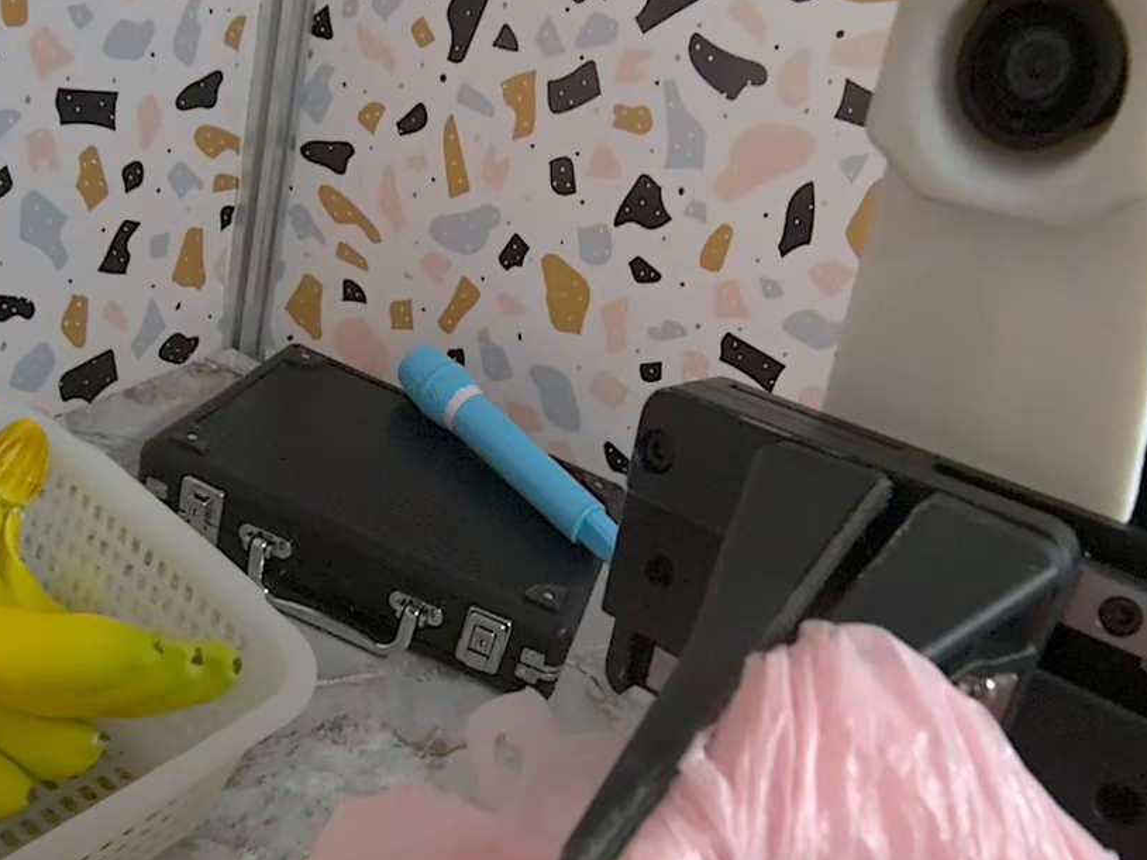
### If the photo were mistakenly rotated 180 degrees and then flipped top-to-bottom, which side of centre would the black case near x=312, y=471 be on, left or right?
right

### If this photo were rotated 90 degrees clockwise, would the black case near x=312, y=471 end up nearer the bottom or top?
top

